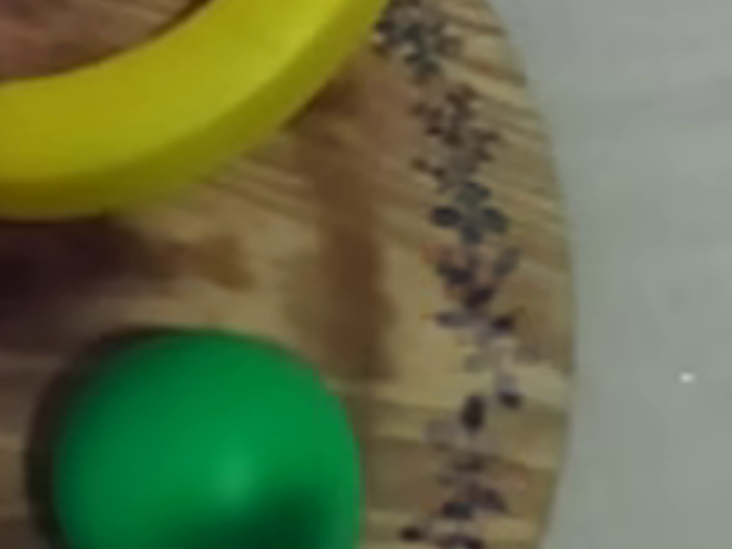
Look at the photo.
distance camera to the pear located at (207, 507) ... 10.2 inches
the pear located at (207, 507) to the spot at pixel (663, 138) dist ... 6.9 inches
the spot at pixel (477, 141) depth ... 13.0 inches
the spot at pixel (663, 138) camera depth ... 14.0 inches
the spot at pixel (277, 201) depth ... 12.7 inches
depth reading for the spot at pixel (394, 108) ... 12.9 inches
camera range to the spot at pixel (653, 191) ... 13.9 inches
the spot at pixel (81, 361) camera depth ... 12.2 inches
